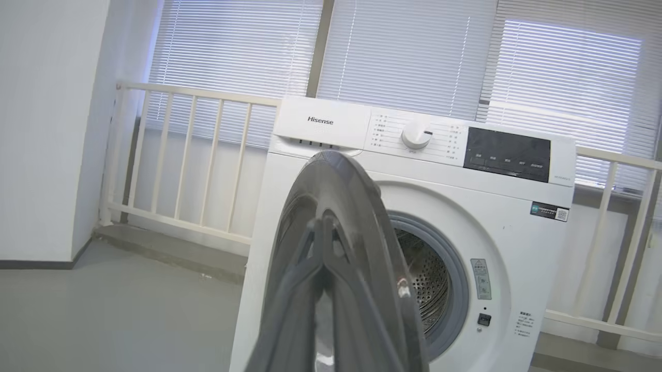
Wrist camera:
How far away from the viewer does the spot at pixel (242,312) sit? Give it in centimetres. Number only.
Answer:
53
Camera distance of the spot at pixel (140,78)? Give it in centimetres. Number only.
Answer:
155
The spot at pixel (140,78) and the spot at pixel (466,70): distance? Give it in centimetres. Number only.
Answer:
191
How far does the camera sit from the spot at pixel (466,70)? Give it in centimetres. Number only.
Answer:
132
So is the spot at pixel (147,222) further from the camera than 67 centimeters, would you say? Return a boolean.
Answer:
true
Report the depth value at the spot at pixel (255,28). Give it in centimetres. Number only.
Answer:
150
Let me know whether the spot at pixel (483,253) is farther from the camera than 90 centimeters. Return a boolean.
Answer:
false
